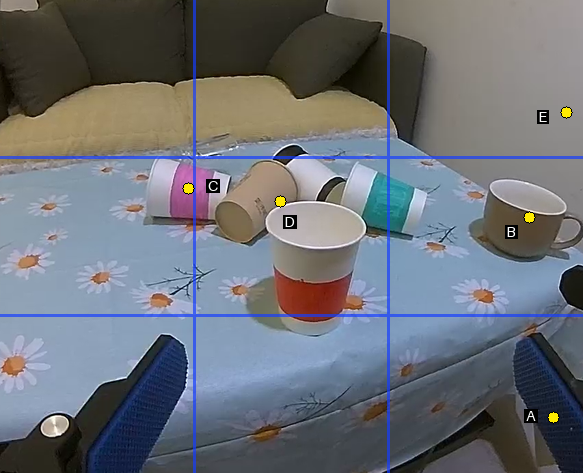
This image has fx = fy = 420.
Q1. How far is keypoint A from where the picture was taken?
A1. Approximately 3 in

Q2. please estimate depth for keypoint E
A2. Approximately 28 in

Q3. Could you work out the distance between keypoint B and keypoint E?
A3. Approximately 19 in

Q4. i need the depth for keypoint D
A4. Approximately 18 in

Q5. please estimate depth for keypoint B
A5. Approximately 16 in

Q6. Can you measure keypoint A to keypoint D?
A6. Approximately 16 in

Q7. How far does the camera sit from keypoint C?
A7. Approximately 18 in

